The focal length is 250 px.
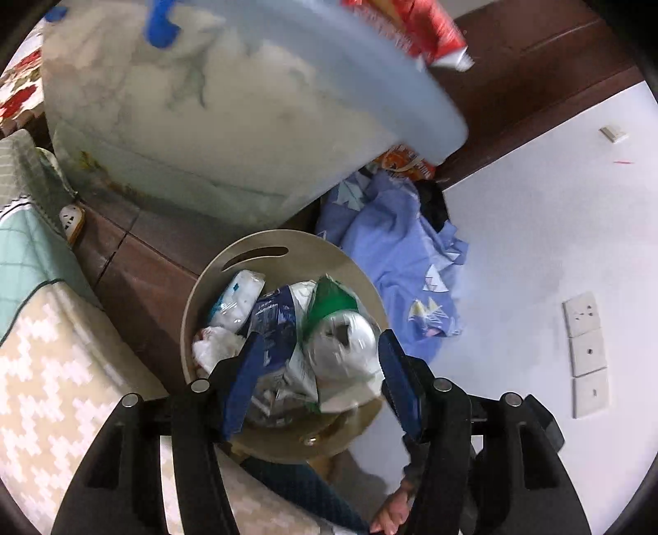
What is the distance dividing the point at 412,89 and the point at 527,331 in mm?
593

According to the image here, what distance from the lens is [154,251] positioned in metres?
0.33

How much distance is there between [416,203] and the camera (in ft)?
2.01

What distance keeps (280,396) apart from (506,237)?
28.53 inches

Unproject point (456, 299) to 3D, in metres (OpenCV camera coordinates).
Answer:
(0.368, 0.062, 0.622)

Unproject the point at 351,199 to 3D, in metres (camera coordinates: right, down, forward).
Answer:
(0.066, -0.177, 0.558)

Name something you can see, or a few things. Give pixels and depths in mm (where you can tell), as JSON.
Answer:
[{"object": "blue lid", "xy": [384, 72], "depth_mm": 85}, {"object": "crushed green can", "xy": [339, 325], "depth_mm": 165}, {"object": "round beige trash bin", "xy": [263, 251]}, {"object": "patterned bed cover", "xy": [45, 371]}]

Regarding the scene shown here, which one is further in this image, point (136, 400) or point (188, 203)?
point (188, 203)

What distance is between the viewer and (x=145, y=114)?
115 millimetres

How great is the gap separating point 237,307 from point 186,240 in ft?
0.43

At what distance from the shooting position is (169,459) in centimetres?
10.1

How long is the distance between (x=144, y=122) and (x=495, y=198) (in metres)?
0.89

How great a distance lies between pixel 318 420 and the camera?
0.23m

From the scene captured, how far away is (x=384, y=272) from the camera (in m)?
0.54

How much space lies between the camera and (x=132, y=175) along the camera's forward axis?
0.17m

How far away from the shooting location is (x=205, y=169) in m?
0.16

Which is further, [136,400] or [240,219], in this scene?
[240,219]

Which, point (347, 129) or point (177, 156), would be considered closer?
point (347, 129)
